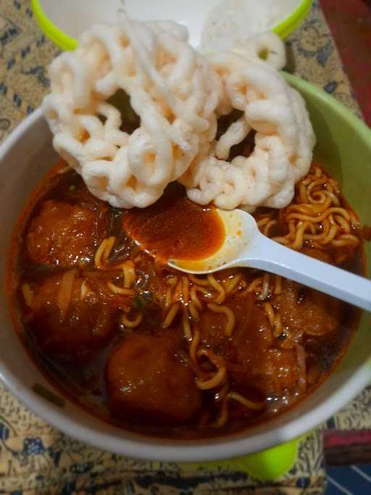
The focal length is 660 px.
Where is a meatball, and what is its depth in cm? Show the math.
Location: (151, 381)
Edge pixels: (114, 349), (193, 417)
Size in pixels = sqrt((193 - 114)^2 + (417 - 349)^2) = 104 px
True size ≈ 4.0 cm
Distance = focal length * true size / size in pixels = 660 * 4.0 / 104 = 25.4 cm
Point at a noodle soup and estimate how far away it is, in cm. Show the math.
Location: (174, 314)
Edge pixels: (12, 294), (354, 323)
Size in pixels = sqrt((354 - 12)^2 + (323 - 294)^2) = 343 px
True size ≈ 14.3 cm
Distance = focal length * true size / size in pixels = 660 * 14.3 / 343 = 27.5 cm
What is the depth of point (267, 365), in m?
0.267
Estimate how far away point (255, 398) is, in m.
0.264
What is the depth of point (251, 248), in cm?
27.3
